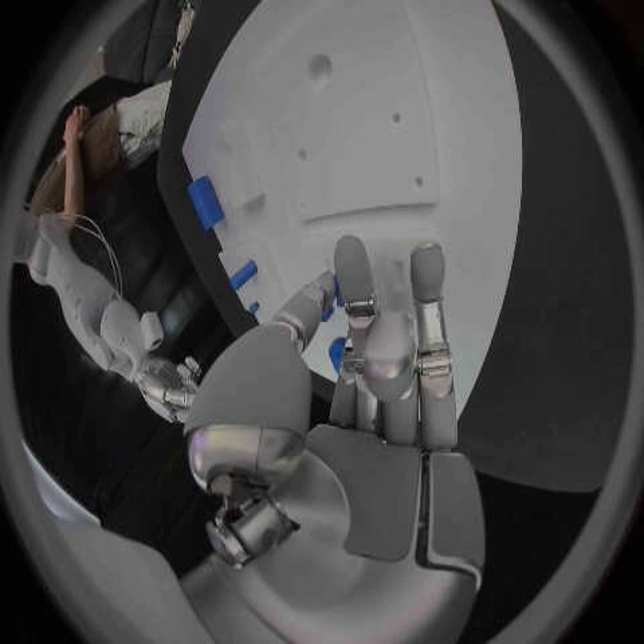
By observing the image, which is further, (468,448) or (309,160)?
(468,448)

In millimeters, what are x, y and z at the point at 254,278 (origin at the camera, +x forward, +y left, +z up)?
(242, 101, 50)

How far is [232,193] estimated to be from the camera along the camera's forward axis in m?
0.149

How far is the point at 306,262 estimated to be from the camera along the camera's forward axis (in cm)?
17.7

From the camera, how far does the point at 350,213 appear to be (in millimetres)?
125

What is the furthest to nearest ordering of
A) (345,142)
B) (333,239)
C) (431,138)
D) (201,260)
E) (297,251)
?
(201,260), (297,251), (333,239), (345,142), (431,138)

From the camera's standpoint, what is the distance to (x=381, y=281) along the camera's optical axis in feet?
0.437

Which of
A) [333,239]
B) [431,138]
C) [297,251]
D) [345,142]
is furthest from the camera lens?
[297,251]

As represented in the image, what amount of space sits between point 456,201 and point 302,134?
10.7cm

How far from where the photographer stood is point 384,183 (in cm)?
9.3

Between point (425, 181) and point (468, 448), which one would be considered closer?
point (425, 181)

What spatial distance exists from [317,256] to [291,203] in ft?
0.151

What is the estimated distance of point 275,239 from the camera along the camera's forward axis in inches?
7.44

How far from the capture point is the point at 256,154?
0.136 meters

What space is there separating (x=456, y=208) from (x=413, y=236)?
31 millimetres

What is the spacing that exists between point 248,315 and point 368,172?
38.6 centimetres

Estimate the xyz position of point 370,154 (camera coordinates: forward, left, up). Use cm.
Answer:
(8.7, -2.6, 7.8)

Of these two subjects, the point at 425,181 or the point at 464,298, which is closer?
the point at 425,181

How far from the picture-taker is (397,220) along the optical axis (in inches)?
4.26

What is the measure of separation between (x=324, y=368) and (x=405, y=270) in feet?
0.728

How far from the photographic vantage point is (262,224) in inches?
7.42

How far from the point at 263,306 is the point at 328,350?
0.383 feet

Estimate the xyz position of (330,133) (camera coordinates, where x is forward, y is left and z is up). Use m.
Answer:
(0.092, -0.003, 0.095)
